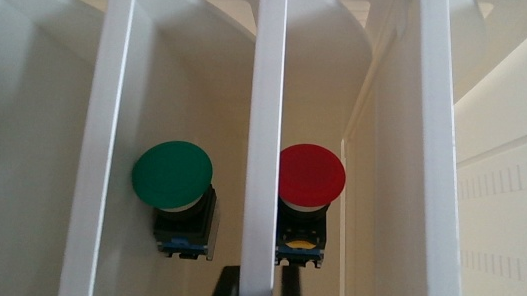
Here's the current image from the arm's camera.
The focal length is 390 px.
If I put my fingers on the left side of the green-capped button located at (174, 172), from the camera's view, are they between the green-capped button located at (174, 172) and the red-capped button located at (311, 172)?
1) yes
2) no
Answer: 2
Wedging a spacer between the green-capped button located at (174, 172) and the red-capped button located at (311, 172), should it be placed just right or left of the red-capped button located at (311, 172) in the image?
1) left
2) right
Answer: 1
